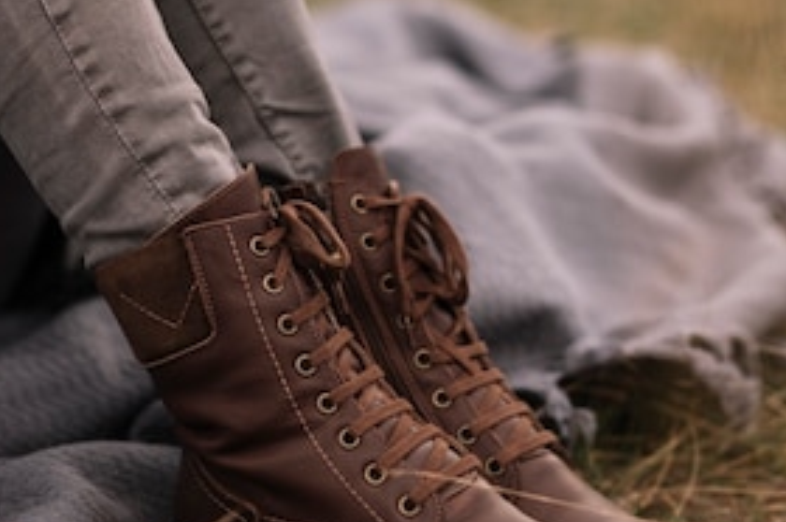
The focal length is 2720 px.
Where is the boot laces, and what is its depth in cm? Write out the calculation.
Pixel: (357, 366)
Endpoints: (270, 200), (430, 495)
Apparent span = sqrt((430 - 270)^2 + (495 - 200)^2) = 336 px
Physical span ≈ 15.4 cm
Distance from the camera = focal length * physical span / apparent span = 2720 * 15.4 / 336 = 124.7 cm
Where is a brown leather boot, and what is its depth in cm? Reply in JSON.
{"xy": [355, 481], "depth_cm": 123.5}
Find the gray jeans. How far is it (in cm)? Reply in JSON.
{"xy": [35, 26], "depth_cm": 124.9}
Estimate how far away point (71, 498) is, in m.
1.324
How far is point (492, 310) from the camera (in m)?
1.545
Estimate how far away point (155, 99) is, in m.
1.245
